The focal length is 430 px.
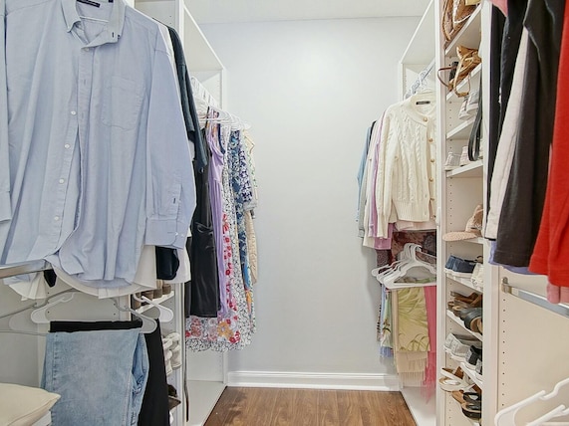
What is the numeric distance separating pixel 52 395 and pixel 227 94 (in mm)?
2273

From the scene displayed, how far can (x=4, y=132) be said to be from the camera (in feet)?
3.75

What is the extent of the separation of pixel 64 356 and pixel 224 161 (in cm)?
117

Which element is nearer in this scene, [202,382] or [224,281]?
[224,281]

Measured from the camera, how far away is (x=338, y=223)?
114 inches

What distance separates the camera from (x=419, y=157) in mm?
2241

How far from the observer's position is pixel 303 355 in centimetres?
290

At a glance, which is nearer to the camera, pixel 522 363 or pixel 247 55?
pixel 522 363

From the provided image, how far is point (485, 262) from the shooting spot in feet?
4.26

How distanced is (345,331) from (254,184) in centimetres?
121

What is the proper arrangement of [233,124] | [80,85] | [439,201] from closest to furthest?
[80,85] < [439,201] < [233,124]

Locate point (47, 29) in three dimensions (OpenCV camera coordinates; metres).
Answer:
(-0.66, -0.51, 1.20)

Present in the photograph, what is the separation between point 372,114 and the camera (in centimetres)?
288

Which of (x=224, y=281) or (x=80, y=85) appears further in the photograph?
(x=224, y=281)

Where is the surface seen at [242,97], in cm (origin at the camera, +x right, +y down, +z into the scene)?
(-29, -80, 295)

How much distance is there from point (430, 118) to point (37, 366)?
2084 mm

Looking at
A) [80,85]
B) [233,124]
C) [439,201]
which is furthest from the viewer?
[233,124]

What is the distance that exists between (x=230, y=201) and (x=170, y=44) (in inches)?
32.5

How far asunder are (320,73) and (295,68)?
0.17 m

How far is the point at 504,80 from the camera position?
858 millimetres

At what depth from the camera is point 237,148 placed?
7.49 ft

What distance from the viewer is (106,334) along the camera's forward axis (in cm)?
128

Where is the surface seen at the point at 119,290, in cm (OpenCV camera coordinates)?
(-48, 23, 125)
